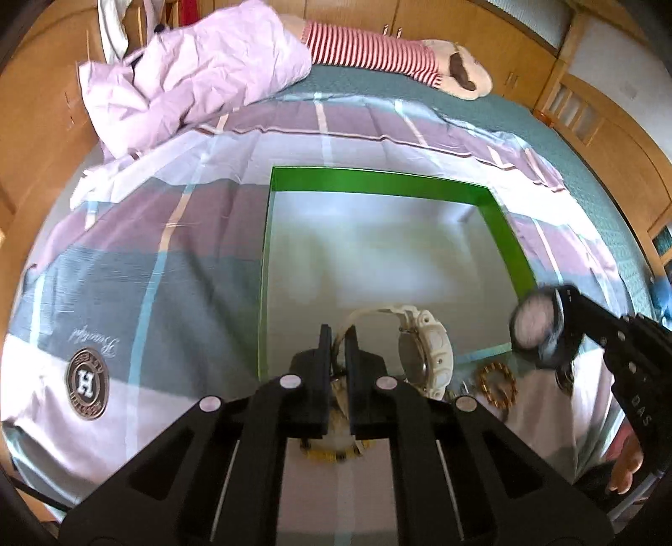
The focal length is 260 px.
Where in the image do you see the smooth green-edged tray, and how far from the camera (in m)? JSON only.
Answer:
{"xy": [378, 181], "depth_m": 0.279}

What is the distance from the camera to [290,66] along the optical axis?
0.470 metres

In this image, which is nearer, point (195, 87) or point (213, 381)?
point (213, 381)

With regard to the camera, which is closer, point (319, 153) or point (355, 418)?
point (355, 418)

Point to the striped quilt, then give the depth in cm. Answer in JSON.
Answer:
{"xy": [168, 252], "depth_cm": 25.9}

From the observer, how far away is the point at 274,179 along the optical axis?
25.7 centimetres

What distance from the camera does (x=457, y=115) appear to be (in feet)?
2.012

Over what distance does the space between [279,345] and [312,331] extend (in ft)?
0.113

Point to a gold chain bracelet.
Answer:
(498, 384)

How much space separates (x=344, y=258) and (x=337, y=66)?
830mm

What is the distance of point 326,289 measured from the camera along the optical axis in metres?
0.266

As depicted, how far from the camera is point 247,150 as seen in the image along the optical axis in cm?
37.3

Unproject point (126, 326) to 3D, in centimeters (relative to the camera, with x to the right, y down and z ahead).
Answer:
(-22.7, 6.3, 20.7)

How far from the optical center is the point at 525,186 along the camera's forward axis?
0.451 m

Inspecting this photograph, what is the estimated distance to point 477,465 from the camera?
0.043 metres

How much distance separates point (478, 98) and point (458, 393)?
1.152m

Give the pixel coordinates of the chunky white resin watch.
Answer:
(424,353)

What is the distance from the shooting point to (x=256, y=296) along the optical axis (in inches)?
9.85

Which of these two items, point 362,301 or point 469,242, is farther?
point 469,242

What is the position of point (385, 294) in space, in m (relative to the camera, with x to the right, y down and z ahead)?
(0.052, 0.029, 0.272)

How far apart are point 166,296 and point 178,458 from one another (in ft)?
0.760
